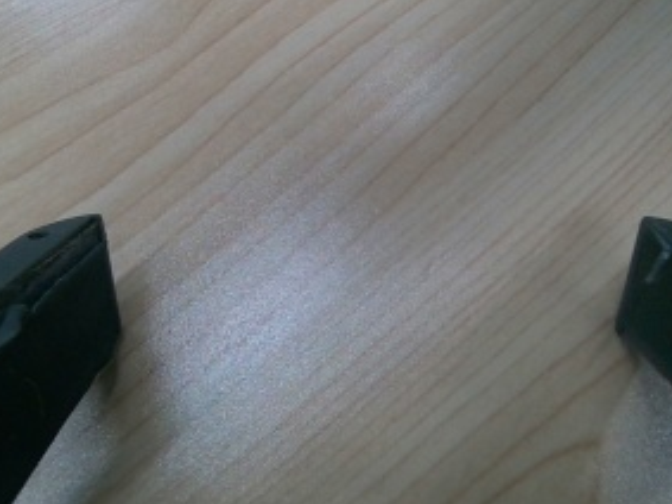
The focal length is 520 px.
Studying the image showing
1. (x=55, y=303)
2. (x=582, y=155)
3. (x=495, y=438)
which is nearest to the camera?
(x=55, y=303)

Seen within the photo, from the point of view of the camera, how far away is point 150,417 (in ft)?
0.298

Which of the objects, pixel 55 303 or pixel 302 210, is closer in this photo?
pixel 55 303

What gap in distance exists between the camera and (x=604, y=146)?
11.3 centimetres

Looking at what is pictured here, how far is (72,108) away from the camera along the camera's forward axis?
0.374 feet

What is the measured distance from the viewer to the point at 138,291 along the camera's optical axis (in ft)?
0.325

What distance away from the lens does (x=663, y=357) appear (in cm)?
7.8

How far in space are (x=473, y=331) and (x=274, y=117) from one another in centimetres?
6.2

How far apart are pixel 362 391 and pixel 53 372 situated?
5.0cm

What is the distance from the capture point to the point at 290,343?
96mm

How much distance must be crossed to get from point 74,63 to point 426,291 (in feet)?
0.314

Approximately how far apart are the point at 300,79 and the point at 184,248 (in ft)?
0.156

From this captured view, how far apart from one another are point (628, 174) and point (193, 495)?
107mm

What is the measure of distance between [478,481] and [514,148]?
0.068 metres

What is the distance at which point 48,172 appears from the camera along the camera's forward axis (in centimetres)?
10.8

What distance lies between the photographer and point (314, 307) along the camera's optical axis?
99mm

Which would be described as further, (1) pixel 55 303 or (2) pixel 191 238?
(2) pixel 191 238

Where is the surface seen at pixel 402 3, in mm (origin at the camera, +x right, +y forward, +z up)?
(17, 128, 62)

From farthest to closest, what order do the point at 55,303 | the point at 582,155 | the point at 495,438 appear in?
the point at 582,155
the point at 495,438
the point at 55,303

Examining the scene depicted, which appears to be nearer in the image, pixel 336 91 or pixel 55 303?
pixel 55 303

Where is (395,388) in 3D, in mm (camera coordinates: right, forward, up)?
(11, 94, -25)

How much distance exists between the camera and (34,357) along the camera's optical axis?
6.4cm

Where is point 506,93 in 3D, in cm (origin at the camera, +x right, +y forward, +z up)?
(3.9, 11.8, 3.6)
